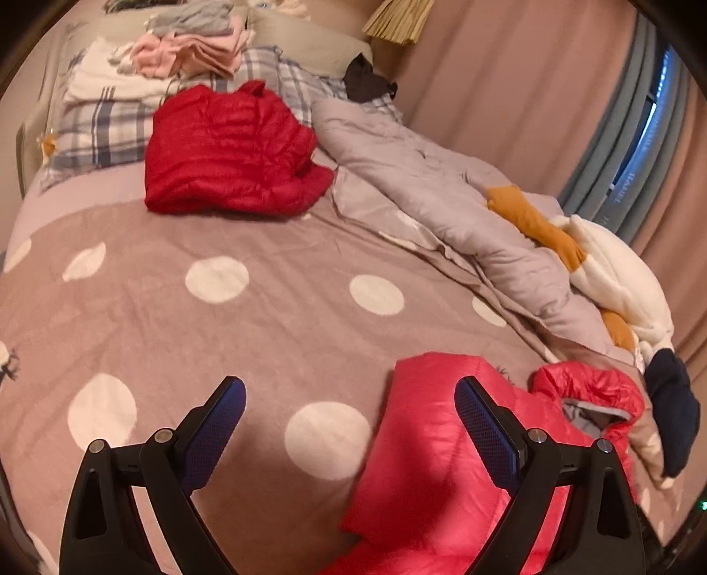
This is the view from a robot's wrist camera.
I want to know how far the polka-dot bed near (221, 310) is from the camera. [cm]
About 23.9 cm
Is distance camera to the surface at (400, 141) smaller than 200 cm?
Yes
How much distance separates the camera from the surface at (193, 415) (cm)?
About 7.4 cm
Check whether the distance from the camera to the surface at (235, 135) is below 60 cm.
Yes
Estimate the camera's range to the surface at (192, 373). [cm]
About 18.7 cm
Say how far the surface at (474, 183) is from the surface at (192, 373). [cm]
About 88.3 cm
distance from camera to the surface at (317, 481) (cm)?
About 16.5 cm
